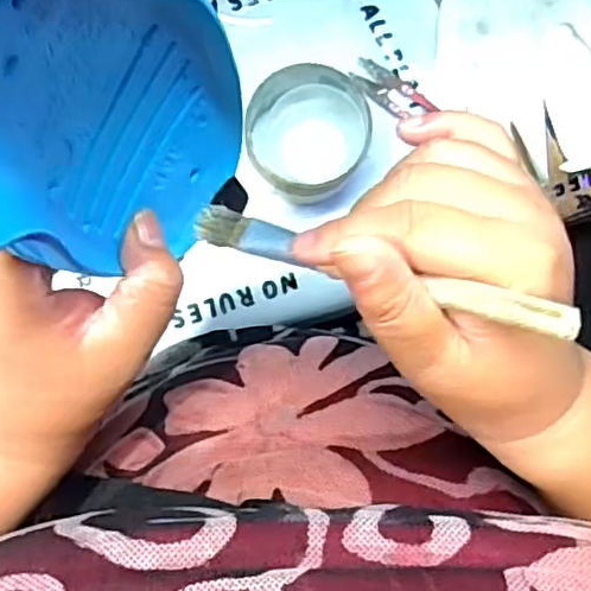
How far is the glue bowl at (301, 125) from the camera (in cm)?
47.3
